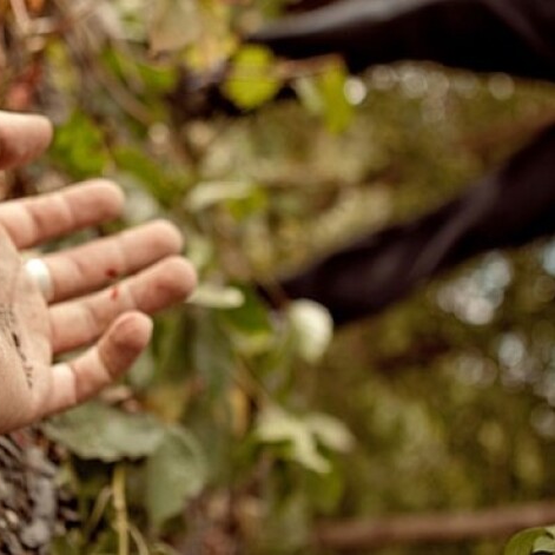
Find the depth of the green leaf at [105, 433]. (in cm)
About 72.5cm

